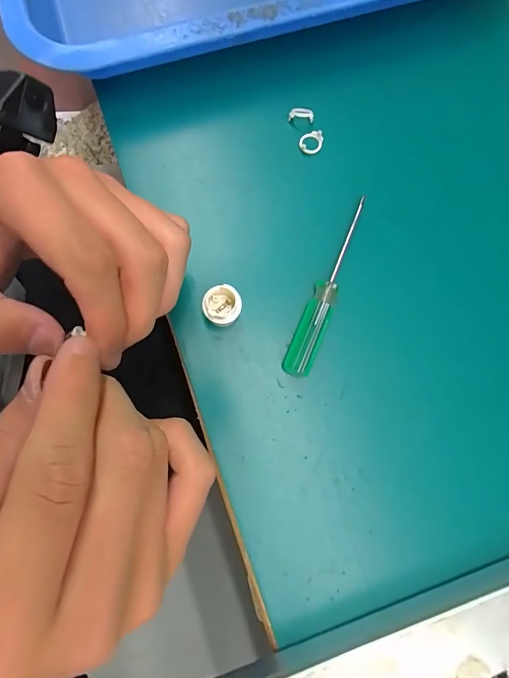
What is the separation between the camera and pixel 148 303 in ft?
0.490

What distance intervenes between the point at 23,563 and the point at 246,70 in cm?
29.4

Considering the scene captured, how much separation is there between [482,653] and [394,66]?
0.334 metres

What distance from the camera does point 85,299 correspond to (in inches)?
5.03

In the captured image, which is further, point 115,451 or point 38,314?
point 38,314

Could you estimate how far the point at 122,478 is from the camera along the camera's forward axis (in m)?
0.114

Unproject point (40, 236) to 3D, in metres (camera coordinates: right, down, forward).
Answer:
(-0.074, -0.036, 0.122)

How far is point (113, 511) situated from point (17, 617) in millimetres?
30

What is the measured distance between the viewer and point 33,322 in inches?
5.30

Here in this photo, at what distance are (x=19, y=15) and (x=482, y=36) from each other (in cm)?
29.8

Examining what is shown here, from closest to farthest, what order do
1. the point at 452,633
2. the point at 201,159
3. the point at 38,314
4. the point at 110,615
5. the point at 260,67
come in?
the point at 110,615, the point at 38,314, the point at 452,633, the point at 260,67, the point at 201,159

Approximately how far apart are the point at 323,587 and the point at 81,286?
19.5 cm

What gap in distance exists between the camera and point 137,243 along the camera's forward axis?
0.459 feet

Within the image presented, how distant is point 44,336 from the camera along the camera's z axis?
137mm

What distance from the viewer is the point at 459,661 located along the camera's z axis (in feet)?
0.640

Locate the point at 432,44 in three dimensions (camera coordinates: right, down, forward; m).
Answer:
(0.119, -0.201, 0.252)

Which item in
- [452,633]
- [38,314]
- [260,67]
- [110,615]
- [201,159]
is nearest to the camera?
[110,615]

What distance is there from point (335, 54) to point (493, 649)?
0.345m

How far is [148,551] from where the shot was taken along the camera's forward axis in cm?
13.1

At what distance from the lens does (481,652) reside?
0.197 m

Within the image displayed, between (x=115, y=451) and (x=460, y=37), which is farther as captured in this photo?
(x=460, y=37)

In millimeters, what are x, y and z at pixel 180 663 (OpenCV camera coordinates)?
(-155, 635, 813)

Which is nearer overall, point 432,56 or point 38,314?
point 38,314
